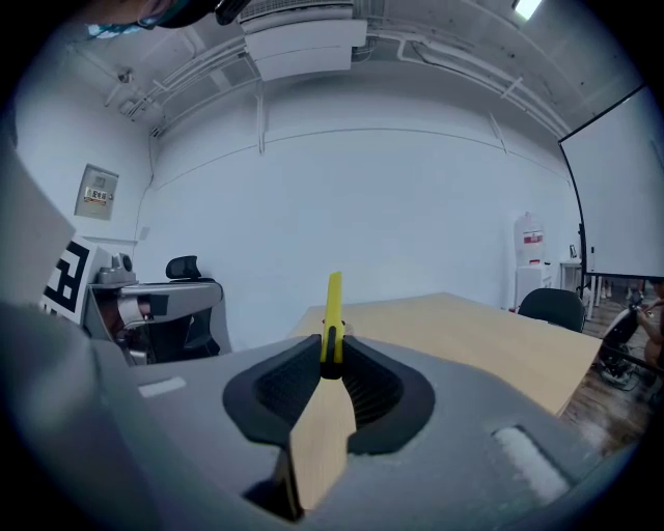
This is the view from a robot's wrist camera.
### Looking at this photo, what's the depth of the spot at pixel (337,218)? Round it.
1.03m

### What distance is the spot at pixel (299,242) from the camera at? Round it.
1.05m

### depth of the spot at pixel (296,233)
Round it.
1.05m

